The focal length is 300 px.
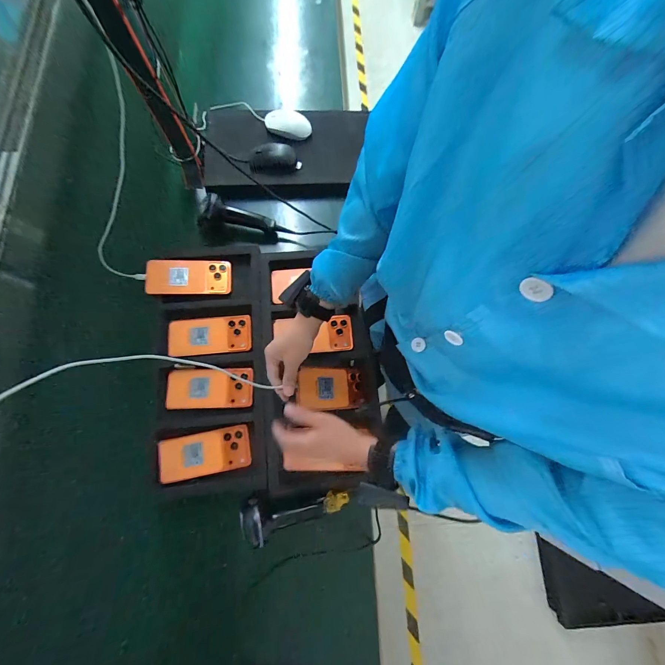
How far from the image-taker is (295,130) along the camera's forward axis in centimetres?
69.2

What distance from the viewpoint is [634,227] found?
15.1 cm

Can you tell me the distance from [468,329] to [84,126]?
668 mm

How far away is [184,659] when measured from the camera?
1.588 ft

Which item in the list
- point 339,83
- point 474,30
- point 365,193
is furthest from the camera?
point 339,83

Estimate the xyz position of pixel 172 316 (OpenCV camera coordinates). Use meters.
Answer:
(-0.325, -0.031, 0.602)

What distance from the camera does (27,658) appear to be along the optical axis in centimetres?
41.9

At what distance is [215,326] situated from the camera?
60.9 centimetres

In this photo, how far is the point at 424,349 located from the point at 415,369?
33 millimetres

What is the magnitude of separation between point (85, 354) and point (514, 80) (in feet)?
2.306

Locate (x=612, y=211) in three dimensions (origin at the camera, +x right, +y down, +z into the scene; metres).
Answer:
(0.149, -0.064, 0.158)

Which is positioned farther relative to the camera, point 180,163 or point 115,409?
point 180,163

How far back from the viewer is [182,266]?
61.9cm

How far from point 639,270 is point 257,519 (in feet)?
1.811

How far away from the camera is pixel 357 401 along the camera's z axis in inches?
23.04

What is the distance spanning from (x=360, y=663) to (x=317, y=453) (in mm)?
426

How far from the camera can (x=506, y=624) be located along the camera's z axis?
46.31 inches

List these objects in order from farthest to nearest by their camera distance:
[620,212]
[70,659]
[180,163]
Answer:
[180,163], [70,659], [620,212]

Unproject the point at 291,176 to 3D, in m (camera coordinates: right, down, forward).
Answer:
(-0.095, -0.360, 0.686)

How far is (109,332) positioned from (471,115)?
650 millimetres

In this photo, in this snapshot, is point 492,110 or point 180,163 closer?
point 492,110

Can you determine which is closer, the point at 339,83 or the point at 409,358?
the point at 409,358

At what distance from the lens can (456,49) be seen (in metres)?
0.187
